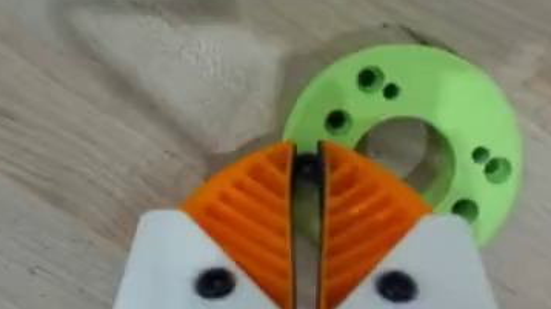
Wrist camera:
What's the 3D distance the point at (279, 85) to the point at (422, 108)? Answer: approx 5.5 cm
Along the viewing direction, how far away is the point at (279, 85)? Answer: 21.8 cm from the camera.
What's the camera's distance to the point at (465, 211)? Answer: About 21.1 cm.
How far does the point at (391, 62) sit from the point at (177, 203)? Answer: It's about 10.0 cm.
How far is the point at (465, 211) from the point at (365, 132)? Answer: Straight line: 4.8 cm.
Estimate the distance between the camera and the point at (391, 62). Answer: Depth: 19.7 cm.
